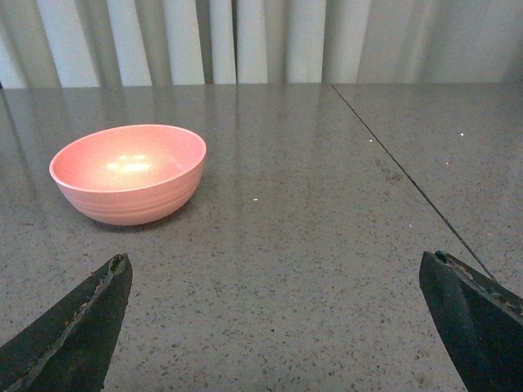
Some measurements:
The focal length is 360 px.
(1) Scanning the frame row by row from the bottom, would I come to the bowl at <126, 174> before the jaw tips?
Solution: No
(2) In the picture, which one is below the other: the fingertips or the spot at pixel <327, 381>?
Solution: The spot at pixel <327, 381>
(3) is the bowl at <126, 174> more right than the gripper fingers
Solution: No
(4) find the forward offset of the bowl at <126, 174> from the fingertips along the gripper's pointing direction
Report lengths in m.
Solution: 0.261 meters
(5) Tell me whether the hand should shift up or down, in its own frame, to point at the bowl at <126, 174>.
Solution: Down
